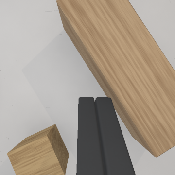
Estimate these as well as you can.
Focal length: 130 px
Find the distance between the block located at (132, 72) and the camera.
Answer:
About 8.6 cm
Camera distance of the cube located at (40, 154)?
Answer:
About 9.0 cm
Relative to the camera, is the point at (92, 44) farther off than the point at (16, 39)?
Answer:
No
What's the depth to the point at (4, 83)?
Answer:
About 12.1 cm
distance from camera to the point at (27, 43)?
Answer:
About 12.3 cm
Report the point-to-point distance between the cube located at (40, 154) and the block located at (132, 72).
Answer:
About 8.6 cm
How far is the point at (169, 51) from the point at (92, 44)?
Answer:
About 8.9 cm
